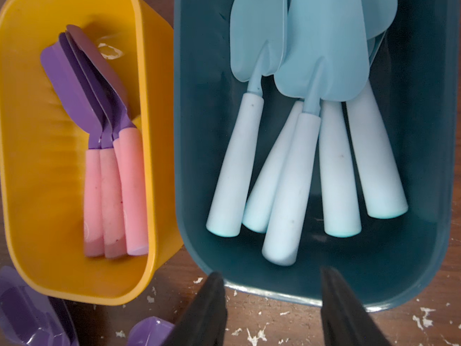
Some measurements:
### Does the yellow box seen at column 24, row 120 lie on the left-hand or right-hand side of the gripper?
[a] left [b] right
[a] left

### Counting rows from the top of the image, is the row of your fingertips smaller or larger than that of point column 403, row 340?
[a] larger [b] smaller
[b] smaller

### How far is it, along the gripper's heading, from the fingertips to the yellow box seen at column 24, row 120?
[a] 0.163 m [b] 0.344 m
[a] 0.163 m

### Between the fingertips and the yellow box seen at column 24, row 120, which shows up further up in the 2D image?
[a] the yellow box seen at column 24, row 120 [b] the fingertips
[a] the yellow box seen at column 24, row 120

